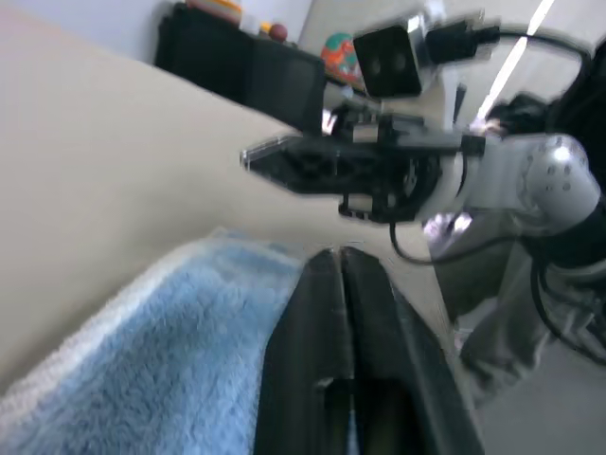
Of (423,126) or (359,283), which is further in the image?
(423,126)

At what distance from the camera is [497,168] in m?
0.233

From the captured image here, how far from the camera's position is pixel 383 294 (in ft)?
0.231

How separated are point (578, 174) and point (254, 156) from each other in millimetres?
201

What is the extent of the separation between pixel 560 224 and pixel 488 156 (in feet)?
0.243

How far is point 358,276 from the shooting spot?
7.6cm

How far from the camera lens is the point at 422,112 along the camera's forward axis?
0.691 ft

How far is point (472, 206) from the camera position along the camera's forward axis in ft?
0.789

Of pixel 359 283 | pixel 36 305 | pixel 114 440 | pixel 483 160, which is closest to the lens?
pixel 359 283

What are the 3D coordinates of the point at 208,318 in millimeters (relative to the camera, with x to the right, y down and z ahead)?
(-39, 36, 149)

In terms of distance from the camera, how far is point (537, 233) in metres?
0.267

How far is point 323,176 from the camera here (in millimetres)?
181

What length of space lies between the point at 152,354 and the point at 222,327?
0.028 meters

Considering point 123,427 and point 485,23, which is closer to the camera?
point 123,427

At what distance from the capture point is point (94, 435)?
108mm

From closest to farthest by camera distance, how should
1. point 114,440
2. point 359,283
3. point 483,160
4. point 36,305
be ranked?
point 359,283
point 114,440
point 36,305
point 483,160

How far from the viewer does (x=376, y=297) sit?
0.228ft

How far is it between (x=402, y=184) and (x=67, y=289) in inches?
6.99

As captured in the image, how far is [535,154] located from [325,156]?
14.6 cm

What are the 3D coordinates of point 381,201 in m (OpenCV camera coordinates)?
(0.042, -0.015, 0.203)

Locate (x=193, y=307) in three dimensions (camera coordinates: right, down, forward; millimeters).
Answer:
(-44, 32, 148)

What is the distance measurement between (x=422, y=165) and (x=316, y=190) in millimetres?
62

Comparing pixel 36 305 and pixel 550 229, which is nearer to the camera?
pixel 36 305
